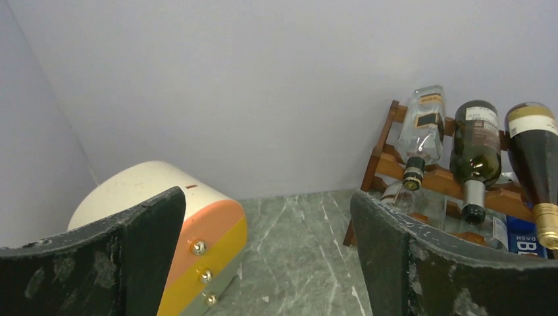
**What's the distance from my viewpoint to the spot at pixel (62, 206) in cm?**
51.1 centimetres

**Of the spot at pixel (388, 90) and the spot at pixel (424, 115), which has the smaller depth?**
the spot at pixel (424, 115)

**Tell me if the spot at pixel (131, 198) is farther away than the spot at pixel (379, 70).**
no

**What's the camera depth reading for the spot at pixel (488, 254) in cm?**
6.7 centimetres

